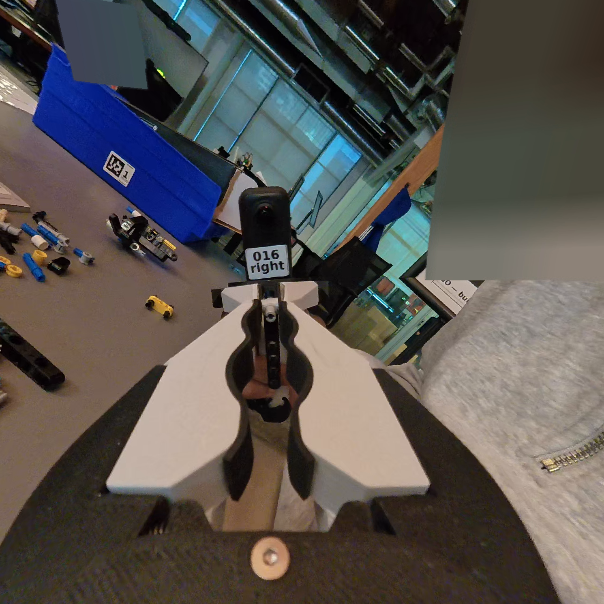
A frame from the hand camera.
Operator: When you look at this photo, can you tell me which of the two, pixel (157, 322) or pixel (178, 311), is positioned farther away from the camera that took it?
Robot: pixel (178, 311)
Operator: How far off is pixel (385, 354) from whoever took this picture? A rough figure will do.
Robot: 167 in
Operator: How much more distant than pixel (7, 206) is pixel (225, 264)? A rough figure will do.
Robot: 14 in
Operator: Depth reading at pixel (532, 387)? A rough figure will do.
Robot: 8 in
